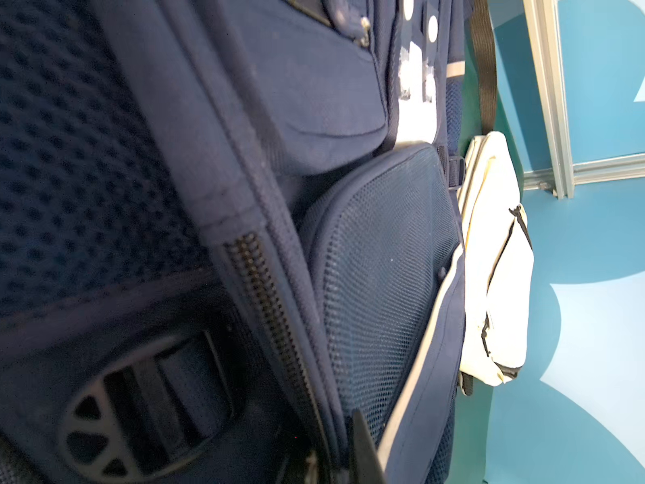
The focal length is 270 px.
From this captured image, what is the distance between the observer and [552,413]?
500mm

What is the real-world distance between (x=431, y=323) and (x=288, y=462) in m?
0.12

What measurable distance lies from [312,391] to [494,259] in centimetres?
43.9

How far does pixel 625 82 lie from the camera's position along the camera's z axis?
0.44 m

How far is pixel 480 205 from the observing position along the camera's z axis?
36.2 centimetres

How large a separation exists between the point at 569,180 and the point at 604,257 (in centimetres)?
16.5

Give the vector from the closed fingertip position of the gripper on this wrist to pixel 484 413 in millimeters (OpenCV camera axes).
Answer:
(314, 261, 415)

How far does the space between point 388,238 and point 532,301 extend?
25.44 inches

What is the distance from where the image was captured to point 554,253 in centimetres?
58.7

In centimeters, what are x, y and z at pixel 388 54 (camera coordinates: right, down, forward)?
(3.2, -8.4, 13.1)

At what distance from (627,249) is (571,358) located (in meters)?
0.23

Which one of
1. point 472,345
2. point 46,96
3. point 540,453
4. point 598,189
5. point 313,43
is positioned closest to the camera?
point 46,96

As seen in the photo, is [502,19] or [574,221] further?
[574,221]

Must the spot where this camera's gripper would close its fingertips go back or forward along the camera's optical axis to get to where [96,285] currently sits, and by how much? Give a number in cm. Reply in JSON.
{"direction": "back", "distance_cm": 3.4}

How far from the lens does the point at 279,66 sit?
0.07 metres

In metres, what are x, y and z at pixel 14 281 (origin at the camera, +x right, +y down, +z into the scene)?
(-0.057, 0.007, 0.052)

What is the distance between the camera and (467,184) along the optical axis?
0.35 m

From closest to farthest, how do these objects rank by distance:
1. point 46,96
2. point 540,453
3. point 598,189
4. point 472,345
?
1. point 46,96
2. point 472,345
3. point 540,453
4. point 598,189

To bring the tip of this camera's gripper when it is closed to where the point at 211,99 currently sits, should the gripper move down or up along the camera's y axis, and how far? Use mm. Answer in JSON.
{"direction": "up", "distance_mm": 79}

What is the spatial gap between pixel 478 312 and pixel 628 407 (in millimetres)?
375

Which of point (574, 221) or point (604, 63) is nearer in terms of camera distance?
point (604, 63)

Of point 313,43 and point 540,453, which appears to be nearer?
point 313,43

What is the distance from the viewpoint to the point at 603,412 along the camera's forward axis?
46.2 cm

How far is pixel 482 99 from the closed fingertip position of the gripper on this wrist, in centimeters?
46.2

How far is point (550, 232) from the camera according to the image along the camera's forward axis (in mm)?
604

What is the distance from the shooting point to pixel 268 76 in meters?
0.07

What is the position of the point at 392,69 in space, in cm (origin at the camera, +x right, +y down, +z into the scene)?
(3.4, -7.7, 13.1)
